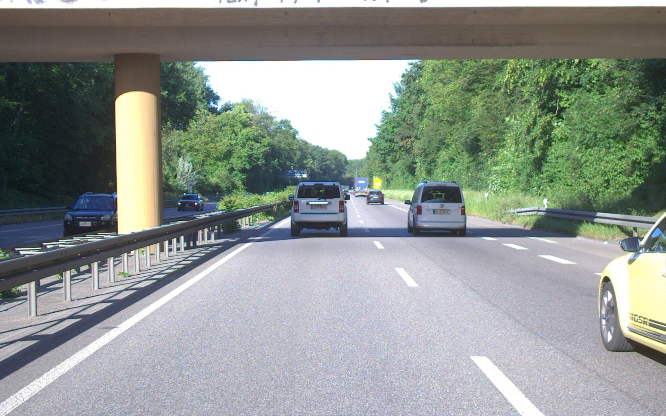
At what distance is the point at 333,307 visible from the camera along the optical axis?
1526 centimetres

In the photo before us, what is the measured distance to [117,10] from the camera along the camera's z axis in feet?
84.5

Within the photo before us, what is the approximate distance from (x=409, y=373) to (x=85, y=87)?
71.1 metres

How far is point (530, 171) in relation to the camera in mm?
69968

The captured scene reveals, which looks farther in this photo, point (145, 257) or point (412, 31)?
point (412, 31)

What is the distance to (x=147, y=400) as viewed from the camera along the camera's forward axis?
8.55 meters

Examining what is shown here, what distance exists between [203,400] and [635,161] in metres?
39.7

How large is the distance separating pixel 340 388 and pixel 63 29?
19800 millimetres

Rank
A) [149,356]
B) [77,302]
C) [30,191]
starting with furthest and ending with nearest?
[30,191]
[77,302]
[149,356]

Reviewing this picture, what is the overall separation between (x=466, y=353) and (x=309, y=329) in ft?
7.70

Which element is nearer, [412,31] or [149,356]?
[149,356]

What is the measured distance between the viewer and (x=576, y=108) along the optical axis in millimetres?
53954

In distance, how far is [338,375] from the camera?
982 centimetres

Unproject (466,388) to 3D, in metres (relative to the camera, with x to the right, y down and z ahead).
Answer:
(1.04, 1.41, 9.13)

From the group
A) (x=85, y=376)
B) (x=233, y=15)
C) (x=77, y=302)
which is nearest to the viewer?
(x=85, y=376)

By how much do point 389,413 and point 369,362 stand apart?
8.00 ft

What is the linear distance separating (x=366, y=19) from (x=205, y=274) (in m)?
8.91

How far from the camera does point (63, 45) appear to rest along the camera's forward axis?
89.2 feet

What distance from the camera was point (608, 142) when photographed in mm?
51660

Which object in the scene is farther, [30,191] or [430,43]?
[30,191]

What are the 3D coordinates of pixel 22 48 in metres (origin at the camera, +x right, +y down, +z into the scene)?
(-7.07, -3.54, 27.21)

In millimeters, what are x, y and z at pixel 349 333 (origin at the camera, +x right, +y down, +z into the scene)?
(192, 1349, 12410)

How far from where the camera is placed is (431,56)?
30.6 m
